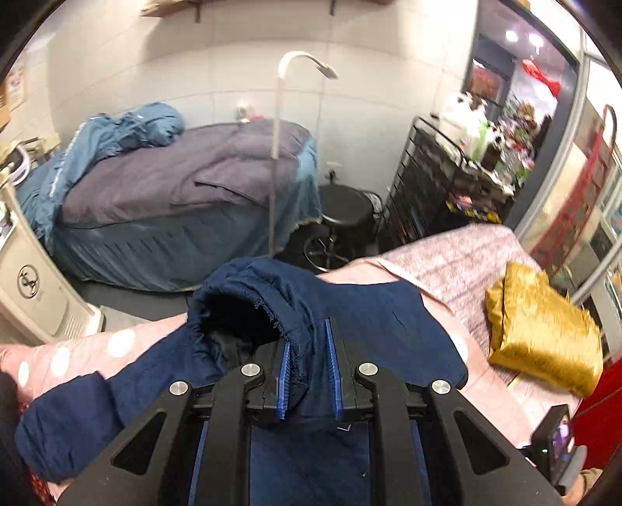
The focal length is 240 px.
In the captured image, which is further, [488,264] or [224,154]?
[224,154]

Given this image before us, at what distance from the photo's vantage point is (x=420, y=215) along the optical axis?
96.1 centimetres

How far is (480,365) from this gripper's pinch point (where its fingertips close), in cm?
44.1

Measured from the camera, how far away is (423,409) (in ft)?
0.190

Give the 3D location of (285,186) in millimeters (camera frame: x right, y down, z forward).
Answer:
(-78, -224, 707)

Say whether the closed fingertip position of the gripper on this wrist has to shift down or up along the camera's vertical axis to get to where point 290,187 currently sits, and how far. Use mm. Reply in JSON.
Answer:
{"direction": "up", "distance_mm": 261}

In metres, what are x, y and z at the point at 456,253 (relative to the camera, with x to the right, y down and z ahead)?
(0.381, -0.013, 0.533)

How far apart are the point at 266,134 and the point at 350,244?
803 mm

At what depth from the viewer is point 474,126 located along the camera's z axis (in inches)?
25.78

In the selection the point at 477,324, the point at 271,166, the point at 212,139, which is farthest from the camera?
the point at 212,139

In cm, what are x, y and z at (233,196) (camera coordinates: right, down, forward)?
(-22.4, -18.2, 64.5)

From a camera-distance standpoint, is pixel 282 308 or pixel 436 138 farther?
pixel 436 138

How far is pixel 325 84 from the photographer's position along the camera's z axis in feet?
3.093

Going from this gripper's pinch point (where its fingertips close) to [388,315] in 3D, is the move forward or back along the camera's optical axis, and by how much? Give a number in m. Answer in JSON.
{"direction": "forward", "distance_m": 0.197}

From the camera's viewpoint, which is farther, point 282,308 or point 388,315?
point 388,315

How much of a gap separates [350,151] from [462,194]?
0.710m

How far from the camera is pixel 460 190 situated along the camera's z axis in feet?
2.334

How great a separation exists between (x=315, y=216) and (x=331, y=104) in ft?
2.113

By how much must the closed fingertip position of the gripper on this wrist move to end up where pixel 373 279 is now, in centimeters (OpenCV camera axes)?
(13.4, 0.9, 35.8)

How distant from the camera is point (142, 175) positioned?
0.708m

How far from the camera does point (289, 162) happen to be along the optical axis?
28.06 inches

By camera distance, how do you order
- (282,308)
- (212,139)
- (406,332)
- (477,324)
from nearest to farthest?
(282,308)
(406,332)
(477,324)
(212,139)

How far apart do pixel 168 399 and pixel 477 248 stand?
71.1 centimetres

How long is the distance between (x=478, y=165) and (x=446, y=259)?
51.5 cm

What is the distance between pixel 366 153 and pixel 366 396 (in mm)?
1355

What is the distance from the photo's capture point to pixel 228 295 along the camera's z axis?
0.114 meters

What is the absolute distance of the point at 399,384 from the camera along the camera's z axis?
0.065m
